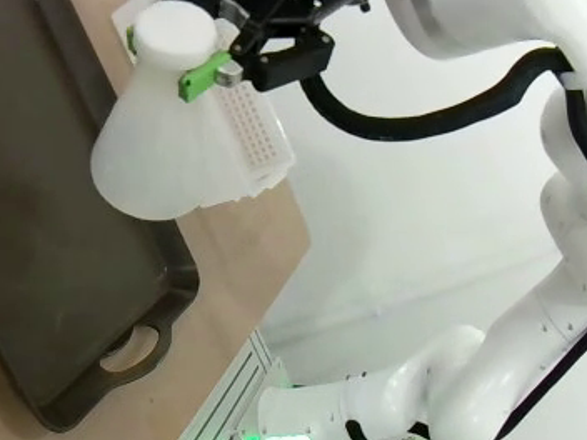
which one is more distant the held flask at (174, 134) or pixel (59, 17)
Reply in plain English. Of the held flask at (174, 134) and pixel (59, 17), the camera is farther from pixel (59, 17).
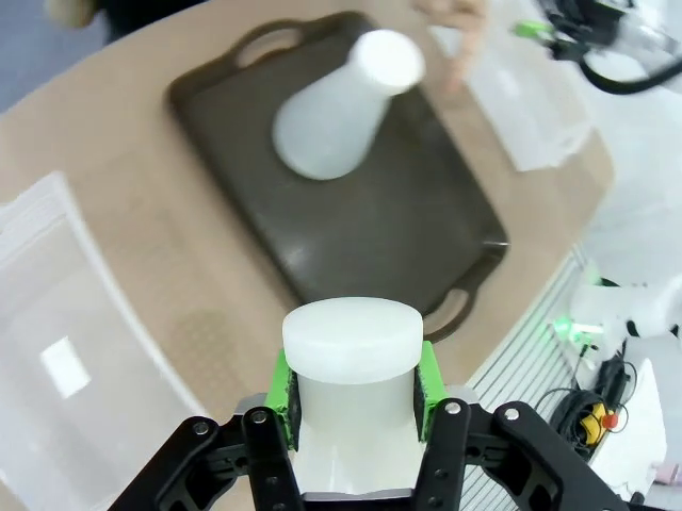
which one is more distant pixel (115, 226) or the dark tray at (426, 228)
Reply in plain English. Of pixel (115, 226) and the dark tray at (426, 228), the camera is farther from the dark tray at (426, 228).
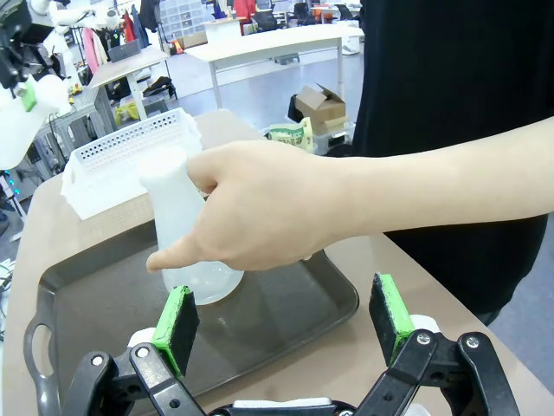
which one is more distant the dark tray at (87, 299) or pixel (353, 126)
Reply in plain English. Of the dark tray at (87, 299) and pixel (353, 126), the camera is farther from pixel (353, 126).
